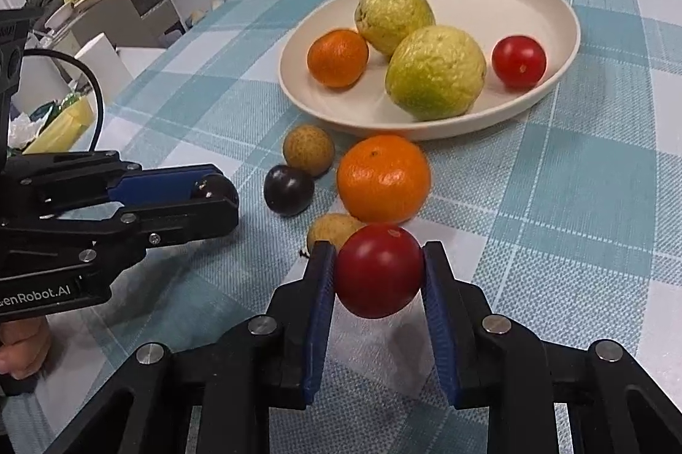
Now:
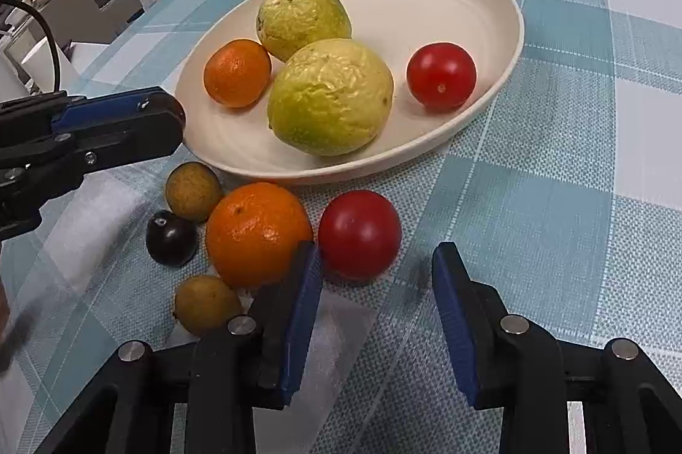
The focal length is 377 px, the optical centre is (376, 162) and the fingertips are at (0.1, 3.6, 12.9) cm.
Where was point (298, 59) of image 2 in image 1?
[416, 38]
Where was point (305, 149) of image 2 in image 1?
[418, 111]
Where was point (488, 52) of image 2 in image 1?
[550, 47]
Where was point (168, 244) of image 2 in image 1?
[287, 195]
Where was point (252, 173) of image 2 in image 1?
[378, 127]
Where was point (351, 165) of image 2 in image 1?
[460, 120]
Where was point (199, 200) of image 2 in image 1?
[320, 154]
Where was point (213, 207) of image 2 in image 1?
[333, 159]
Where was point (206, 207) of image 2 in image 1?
[326, 161]
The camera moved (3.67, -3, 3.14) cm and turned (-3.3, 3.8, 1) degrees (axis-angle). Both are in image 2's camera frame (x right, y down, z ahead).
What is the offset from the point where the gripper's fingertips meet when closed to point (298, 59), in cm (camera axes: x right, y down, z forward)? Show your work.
Same point in image 1: (416, 38)
Lens distortion: small
Corrected for the turn = (416, 38) rotated by (3.3, -3.8, -1) degrees = (389, 14)
Shift in x = 389 - 298 = 91 px
Pixels from centre = 389 - 376 = 13 px
Depth = (focal length * move right - pixels from centre * move ahead) / shift = (377 * 3.67 - 13 * 3.14) / 91 = (1383.59 - 40.82) / 91 = 1342.77 / 91 = 14.8 cm
Right of the camera: about -3.1 cm
Down from the camera: about -4.2 cm
Offset = (right, down, depth) - fingertips = (-3.1, -4.2, 14.8) - (0.1, 3.6, 12.9) = (-3.2, -7.8, 1.9) cm
Between the fingers? no
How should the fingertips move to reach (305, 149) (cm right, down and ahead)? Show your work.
Same point in image 1: (418, 111)
Lens distortion: small
Corrected for the turn = (418, 111) rotated by (3.3, -3.8, -1) degrees = (392, 88)
Shift in x = 392 - 305 = 87 px
Pixels from centre = 392 - 376 = 16 px
Depth = (focal length * move right - pixels from centre * move ahead) / shift = (377 * 3.67 - 16 * 3.14) / 87 = (1383.59 - 50.24) / 87 = 1333.35 / 87 = 15.3 cm
Right of the camera = (x - centre x) * depth / focal length = (305 - 376) * 15.3 / 377 = -2.9 cm
Down from the camera = (y - centre y) * depth / focal length = (149 - 162) * 15.3 / 377 = -0.5 cm
Offset = (right, down, depth) - fingertips = (-2.9, -0.5, 15.3) - (0.1, 3.6, 12.9) = (-3.0, -4.1, 2.4) cm
Between the fingers? no
